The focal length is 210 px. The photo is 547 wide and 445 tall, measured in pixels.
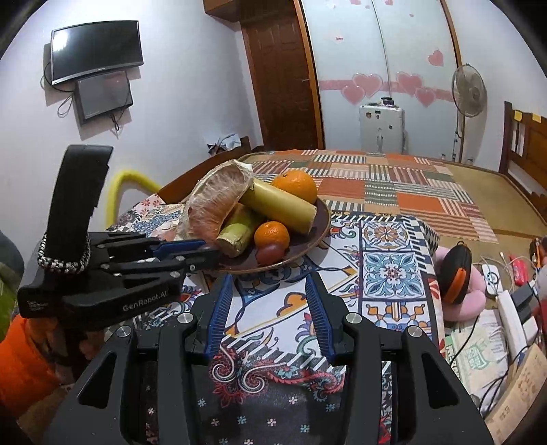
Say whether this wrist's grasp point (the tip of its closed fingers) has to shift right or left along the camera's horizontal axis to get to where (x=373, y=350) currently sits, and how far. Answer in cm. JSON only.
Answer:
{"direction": "right", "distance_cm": 3.6}

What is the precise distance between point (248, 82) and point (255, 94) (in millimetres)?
221

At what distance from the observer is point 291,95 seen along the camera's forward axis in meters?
2.27

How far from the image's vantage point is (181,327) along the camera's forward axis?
0.07 metres

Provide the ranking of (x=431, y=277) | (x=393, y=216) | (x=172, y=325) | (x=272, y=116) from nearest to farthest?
1. (x=172, y=325)
2. (x=431, y=277)
3. (x=393, y=216)
4. (x=272, y=116)

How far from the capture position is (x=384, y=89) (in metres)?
1.39

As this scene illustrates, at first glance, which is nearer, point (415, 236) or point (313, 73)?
point (415, 236)

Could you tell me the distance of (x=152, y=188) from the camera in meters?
1.38

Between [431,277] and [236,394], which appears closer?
[236,394]

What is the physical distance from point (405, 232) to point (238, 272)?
0.21 m

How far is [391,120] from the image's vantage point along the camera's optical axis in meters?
1.25

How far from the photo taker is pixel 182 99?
1.51 m

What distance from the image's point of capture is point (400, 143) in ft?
4.30

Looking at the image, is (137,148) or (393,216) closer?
(393,216)

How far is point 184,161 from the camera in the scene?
1678 mm

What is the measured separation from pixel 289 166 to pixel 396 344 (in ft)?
3.48

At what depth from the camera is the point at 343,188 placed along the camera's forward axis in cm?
76.1

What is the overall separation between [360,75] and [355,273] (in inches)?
79.65

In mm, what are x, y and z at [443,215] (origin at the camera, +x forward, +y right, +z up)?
(516, 578, 40)

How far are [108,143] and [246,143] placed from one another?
37.70 inches

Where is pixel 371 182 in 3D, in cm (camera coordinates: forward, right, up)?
(76.5, 42.1, 17.8)

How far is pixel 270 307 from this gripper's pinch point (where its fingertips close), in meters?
0.06

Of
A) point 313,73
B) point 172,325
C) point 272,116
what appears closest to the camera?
point 172,325

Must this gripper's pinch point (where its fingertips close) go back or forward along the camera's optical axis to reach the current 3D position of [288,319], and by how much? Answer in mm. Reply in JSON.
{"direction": "forward", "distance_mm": 40}

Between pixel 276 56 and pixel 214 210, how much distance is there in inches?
109.16

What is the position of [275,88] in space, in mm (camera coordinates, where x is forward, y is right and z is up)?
(2291, 101, 1774)

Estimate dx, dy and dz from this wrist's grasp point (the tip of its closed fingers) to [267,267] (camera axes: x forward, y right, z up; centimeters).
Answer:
(6.2, -0.1, 0.0)
